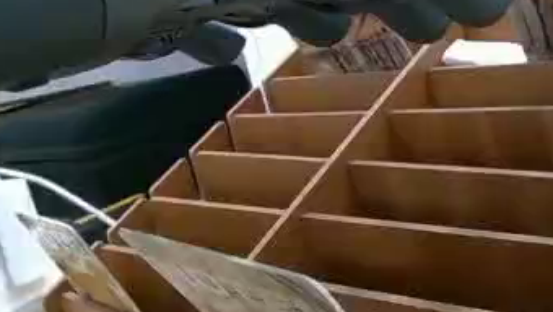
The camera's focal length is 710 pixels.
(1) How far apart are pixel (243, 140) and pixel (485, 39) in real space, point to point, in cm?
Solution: 11.3 centimeters
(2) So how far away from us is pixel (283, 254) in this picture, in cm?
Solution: 21.1 centimeters
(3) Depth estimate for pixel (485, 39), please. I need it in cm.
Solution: 25.3 centimeters
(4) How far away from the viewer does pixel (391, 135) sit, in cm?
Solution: 23.7 centimeters
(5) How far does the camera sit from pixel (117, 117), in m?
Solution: 0.665 meters
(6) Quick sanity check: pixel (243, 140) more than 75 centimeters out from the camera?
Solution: no
